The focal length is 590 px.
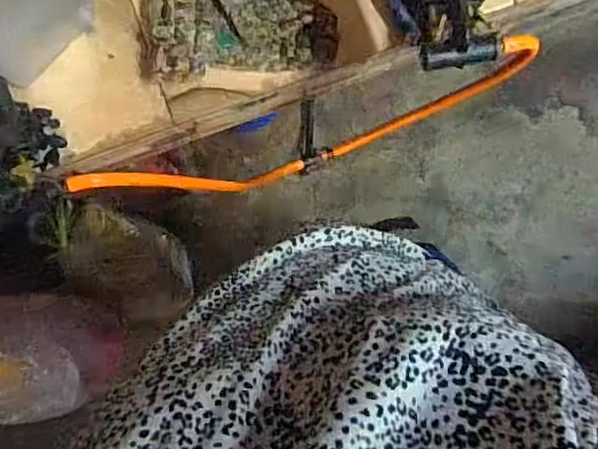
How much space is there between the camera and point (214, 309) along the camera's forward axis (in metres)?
0.402

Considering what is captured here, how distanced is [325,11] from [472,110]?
2.969 feet

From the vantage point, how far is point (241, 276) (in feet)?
1.391

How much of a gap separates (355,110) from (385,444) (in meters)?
1.246

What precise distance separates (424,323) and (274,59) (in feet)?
1.375

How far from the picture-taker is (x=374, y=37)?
0.653 m

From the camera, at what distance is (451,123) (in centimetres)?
145.9

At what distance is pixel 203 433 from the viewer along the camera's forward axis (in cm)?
29.3

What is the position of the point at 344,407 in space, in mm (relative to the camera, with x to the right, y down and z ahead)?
(21, 84, 272)

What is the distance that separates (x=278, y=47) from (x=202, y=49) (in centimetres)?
8.2

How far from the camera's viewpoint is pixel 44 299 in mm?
907

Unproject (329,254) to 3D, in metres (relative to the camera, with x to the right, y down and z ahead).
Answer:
(0.022, 0.022, 0.437)

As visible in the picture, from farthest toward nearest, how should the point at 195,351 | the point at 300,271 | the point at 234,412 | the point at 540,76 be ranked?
the point at 540,76
the point at 300,271
the point at 195,351
the point at 234,412

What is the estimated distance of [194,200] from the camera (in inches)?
52.47

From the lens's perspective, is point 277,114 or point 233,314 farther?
point 277,114

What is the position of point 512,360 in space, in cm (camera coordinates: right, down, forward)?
(10.4, 6.6, 28.8)

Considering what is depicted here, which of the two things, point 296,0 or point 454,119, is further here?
point 454,119

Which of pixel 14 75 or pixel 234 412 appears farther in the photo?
pixel 14 75

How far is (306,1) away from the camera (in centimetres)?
62.7

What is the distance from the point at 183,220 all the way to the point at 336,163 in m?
0.380

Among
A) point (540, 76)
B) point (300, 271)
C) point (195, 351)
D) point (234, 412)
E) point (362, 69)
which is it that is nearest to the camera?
point (234, 412)

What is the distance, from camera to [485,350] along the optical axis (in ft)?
0.966

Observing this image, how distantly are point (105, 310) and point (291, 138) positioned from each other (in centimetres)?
58.4
